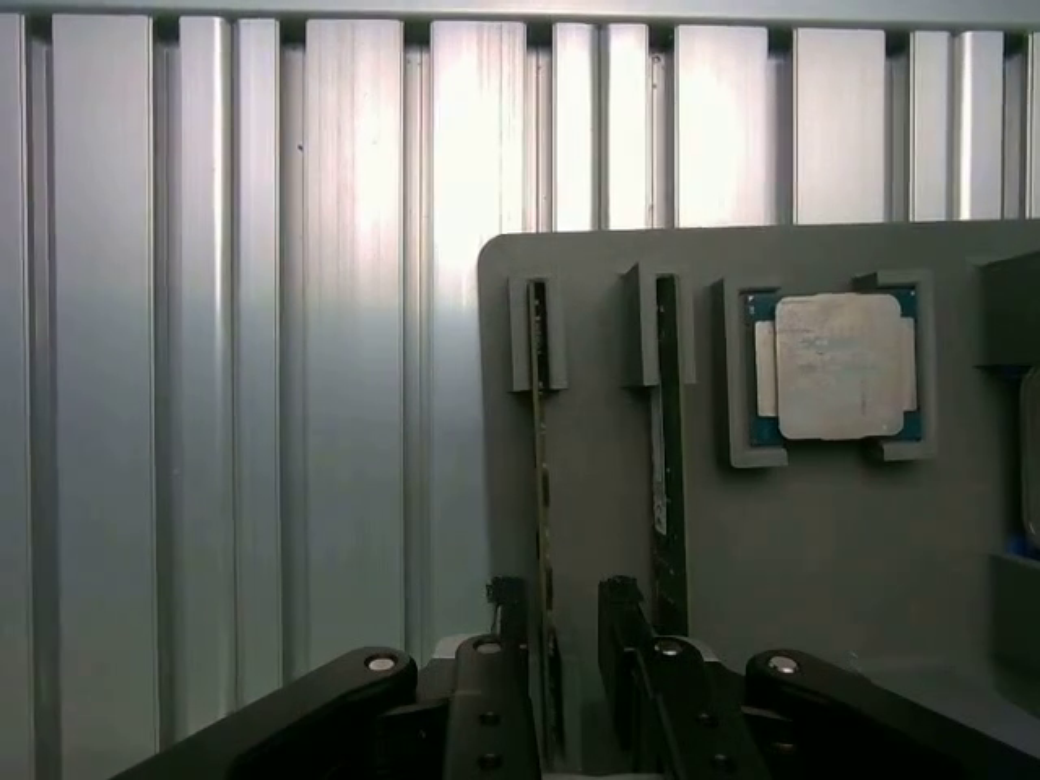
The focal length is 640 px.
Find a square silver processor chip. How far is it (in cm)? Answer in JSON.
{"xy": [839, 342], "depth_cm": 18.8}
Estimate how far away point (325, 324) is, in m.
0.205
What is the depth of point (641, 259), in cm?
20.2
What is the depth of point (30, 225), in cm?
20.3
